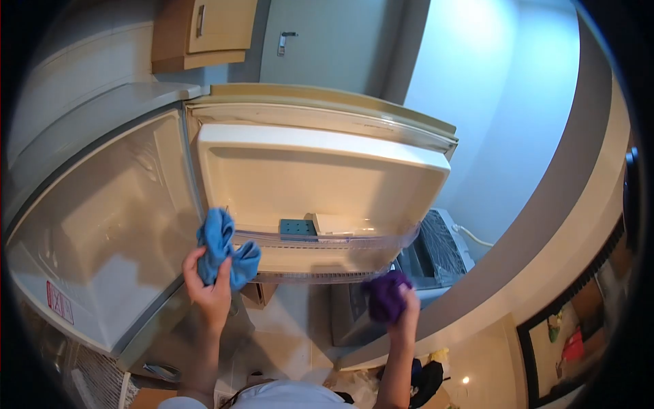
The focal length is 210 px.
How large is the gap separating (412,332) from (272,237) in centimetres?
33.4

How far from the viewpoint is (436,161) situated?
0.341m

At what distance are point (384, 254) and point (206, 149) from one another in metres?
0.523

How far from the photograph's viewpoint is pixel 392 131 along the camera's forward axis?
33.6cm

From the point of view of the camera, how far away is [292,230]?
16.30 inches

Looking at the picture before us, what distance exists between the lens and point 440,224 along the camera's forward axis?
886 mm

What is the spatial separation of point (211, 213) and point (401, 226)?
0.399m

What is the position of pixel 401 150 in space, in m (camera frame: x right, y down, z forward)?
(0.140, -0.088, 0.336)

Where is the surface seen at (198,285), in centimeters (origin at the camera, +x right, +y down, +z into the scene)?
(-16.8, 11.6, 23.4)

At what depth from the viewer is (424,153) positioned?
34.7 cm

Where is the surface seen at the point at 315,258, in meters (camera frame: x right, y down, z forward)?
(-0.015, 0.151, 0.543)

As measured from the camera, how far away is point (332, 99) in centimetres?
31.3

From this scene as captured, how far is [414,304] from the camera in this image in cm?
32.6

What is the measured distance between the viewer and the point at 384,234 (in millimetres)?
495

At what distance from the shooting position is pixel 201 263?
24.3 cm

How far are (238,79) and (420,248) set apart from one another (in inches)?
50.27

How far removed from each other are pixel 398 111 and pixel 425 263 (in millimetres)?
634
